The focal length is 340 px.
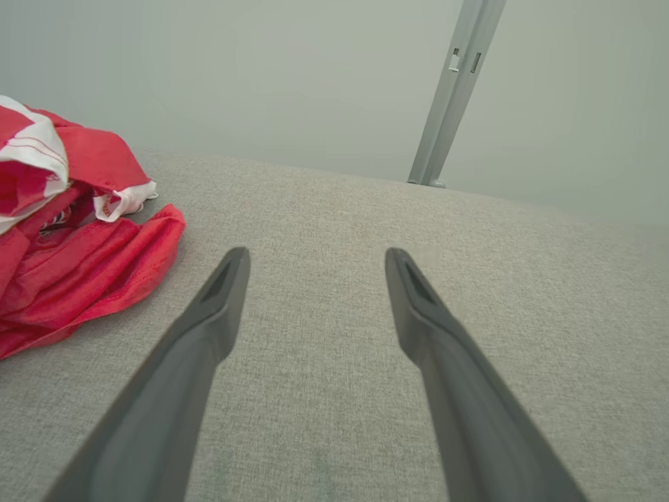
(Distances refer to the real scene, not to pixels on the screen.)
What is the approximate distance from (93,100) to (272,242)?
643 millimetres

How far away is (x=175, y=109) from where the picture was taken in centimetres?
65.4

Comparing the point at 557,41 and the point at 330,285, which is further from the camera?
the point at 557,41

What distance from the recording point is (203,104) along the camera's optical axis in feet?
2.138

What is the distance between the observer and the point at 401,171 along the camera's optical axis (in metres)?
0.750

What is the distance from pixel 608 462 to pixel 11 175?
34.5cm

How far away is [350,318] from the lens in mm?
235

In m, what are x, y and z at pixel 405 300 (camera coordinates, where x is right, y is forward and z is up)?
(0.017, 0.086, -0.012)

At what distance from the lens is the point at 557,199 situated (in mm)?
793

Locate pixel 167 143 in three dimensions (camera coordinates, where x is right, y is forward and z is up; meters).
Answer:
(-0.361, 0.697, 0.232)

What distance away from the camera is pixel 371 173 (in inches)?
29.43

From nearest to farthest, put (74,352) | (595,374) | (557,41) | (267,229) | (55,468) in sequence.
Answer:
(55,468) → (74,352) → (595,374) → (267,229) → (557,41)

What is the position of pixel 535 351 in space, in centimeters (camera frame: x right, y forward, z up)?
(13.6, 24.1, -6.8)

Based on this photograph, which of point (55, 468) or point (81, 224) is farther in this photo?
point (81, 224)

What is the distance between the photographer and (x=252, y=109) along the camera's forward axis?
2.162ft

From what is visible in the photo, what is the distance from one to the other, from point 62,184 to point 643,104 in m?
0.928

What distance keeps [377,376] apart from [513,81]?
0.668 metres

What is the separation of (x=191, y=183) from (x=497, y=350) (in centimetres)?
31.4

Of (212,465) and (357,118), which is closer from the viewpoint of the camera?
(212,465)

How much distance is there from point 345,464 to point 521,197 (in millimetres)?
785

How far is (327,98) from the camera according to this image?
2.136 ft

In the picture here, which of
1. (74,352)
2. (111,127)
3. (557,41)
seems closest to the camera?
(74,352)

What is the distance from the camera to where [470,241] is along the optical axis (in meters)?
0.335
